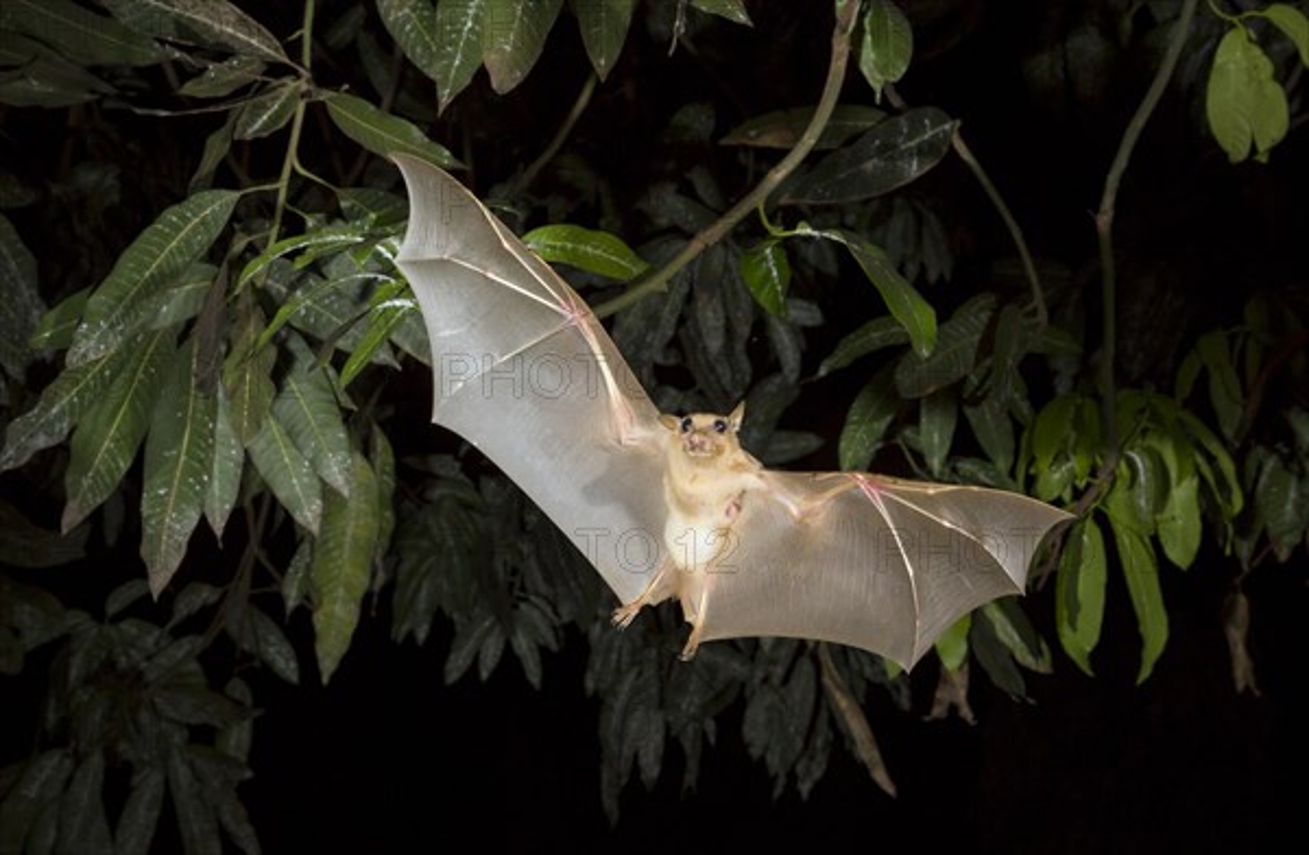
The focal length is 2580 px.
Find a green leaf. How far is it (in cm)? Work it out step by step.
Location: (175, 467)
Edge pixels: (155, 596), (193, 341)
Apparent size = √((193 − 155)² + (596 − 341)²) = 258 px
Physical size ≈ 16.3 cm
Distance = focal length × physical size / apparent size = 2580 × 16.3 / 258 = 163.0 cm
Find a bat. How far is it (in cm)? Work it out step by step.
Location: (688, 463)
Edge pixels: (400, 267), (950, 620)
Apparent size = √((950 − 400)² + (620 − 267)²) = 654 px
Physical size ≈ 39.4 cm
Distance = focal length × physical size / apparent size = 2580 × 39.4 / 654 = 155.4 cm
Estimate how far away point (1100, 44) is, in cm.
209.7
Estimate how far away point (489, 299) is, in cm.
152.0
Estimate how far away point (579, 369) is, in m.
1.537
